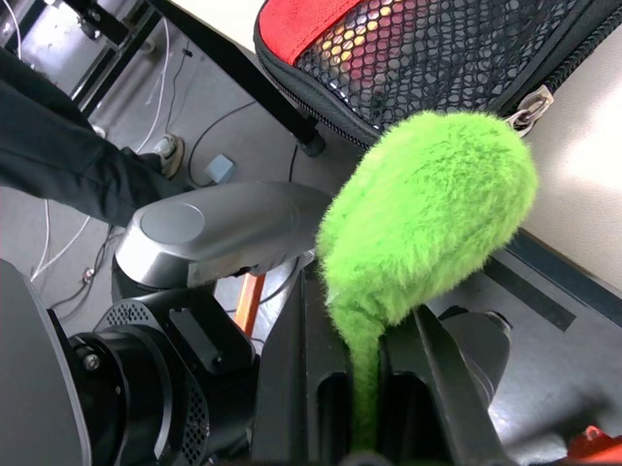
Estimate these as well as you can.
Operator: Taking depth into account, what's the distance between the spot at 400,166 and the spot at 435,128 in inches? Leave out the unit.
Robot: 0.3
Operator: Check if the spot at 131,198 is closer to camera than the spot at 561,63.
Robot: no
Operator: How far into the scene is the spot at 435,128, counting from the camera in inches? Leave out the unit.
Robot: 2.5
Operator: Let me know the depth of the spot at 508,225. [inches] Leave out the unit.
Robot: 2.5
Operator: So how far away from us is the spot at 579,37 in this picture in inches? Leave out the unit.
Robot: 5.0
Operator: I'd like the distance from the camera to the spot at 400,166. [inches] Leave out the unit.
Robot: 2.5
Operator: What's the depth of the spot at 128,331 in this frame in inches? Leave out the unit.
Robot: 8.5
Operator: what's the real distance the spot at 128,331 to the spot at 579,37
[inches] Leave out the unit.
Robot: 9.7
